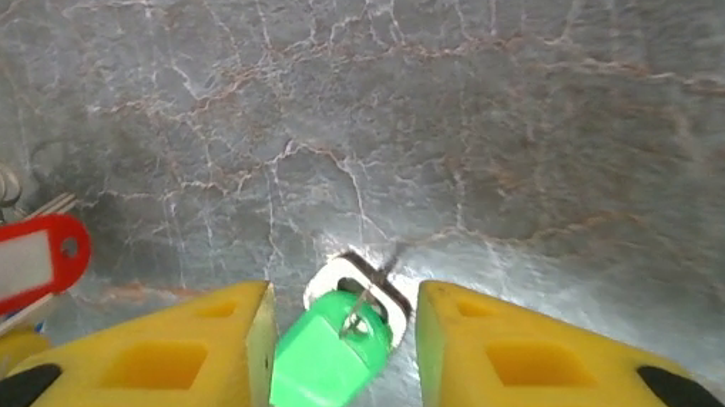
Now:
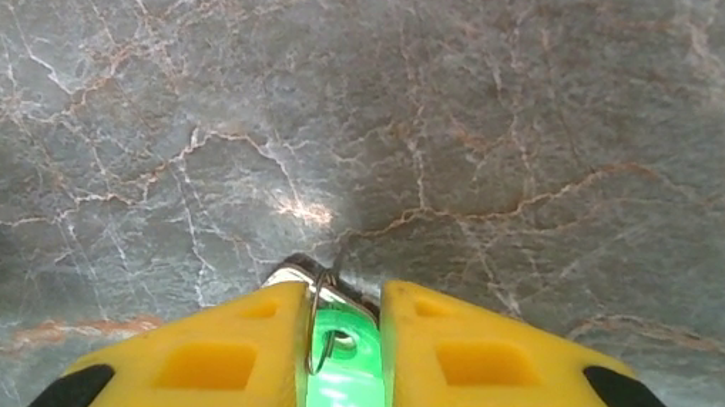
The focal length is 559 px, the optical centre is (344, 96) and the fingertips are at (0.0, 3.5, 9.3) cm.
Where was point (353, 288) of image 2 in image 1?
[393, 286]
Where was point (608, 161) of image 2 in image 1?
[607, 209]
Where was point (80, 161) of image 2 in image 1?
[193, 153]
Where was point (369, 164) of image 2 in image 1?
[422, 186]
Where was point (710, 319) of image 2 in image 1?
[678, 351]
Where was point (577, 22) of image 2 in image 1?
[594, 99]
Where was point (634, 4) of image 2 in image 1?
[637, 93]
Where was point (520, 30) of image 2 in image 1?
[551, 100]
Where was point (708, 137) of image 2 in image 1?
[685, 200]
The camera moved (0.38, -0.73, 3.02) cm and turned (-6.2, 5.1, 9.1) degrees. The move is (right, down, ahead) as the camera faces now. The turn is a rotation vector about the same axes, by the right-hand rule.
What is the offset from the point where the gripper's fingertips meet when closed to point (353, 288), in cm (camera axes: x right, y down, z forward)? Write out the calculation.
In image 1: (393, 286)
Lens distortion: small
Corrected for the turn = (393, 286) rotated by (6.2, -5.1, -9.1) degrees = (366, 214)
Disparity in y = 214 − 288 = -74 px
Pixels from centre = 214 − 96 = 118 px
Depth = (focal length × move down − pixels from centre × move ahead) ÷ disparity = (559 × (-0.73) − 118 × 3.02) ÷ (-74) = (-408.07 − 356.36) ÷ (-74) = -764.43 ÷ (-74) = 10.3 cm
Right of the camera = (x − centre x) × depth ÷ focal length = (353 − 344) × 10.3 ÷ 559 = 0.2 cm
Down from the camera = (y − centre y) × depth ÷ focal length = (288 − 96) × 10.3 ÷ 559 = 3.5 cm
From the fingertips = (right, down, depth) − fingertips = (0.2, 3.5, 10.3) − (0.0, 3.5, 9.3) = (0.2, 0.0, 1.0) cm
If I closed now, would that point be between the fingertips? maybe
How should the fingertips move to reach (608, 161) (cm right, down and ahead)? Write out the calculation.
In image 1: (607, 209)
Lens distortion: small
Corrected for the turn = (607, 209) rotated by (6.2, -5.1, -9.1) degrees = (555, 108)
Disparity in x = 555 − 608 = -53 px
Pixels from centre = 555 − 344 = 211 px
Depth = (focal length × move right − pixels from centre × move ahead) ÷ disparity = (559 × 0.38 − 211 × 3.02) ÷ (-53) = (212.42 − 637.22) ÷ (-53) = -424.8 ÷ (-53) = 8.0 cm
Right of the camera = (x − centre x) × depth ÷ focal length = (608 − 344) × 8.0 ÷ 559 = 3.8 cm
Down from the camera = (y − centre y) × depth ÷ focal length = (161 − 96) × 8.0 ÷ 559 = 0.9 cm
From the fingertips = (right, down, depth) − fingertips = (3.8, 0.9, 8.0) − (0.0, 3.5, 9.3) = (3.8, -2.6, -1.3) cm
If I closed now, would that point be between the fingertips? no
